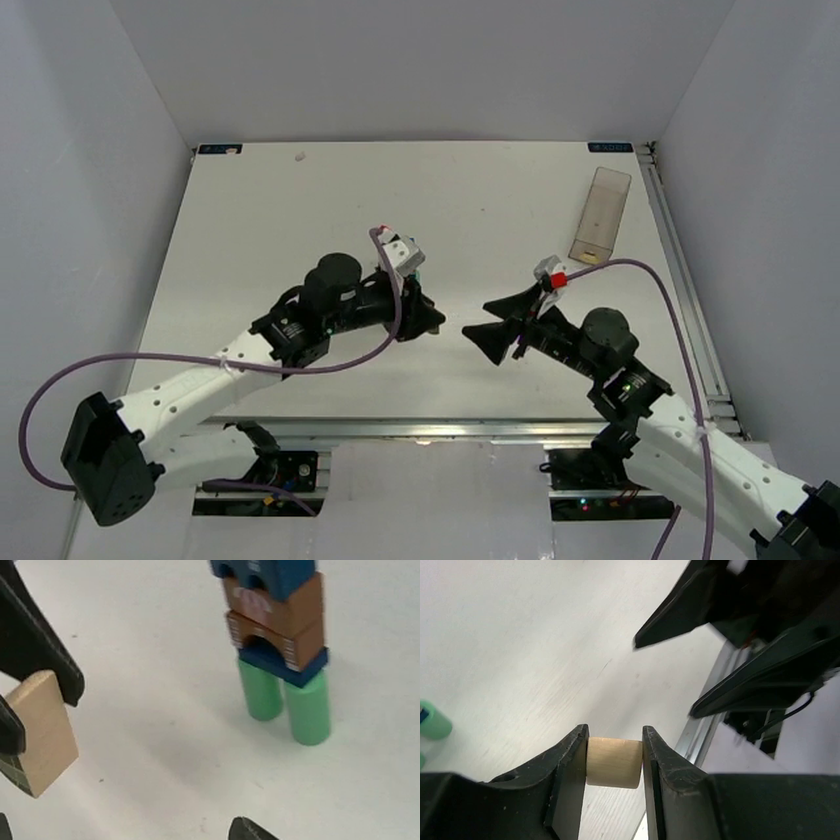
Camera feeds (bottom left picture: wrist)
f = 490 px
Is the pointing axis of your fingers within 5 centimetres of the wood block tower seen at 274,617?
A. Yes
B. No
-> B
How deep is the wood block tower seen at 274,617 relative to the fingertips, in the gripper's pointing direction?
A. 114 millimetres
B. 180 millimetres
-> B
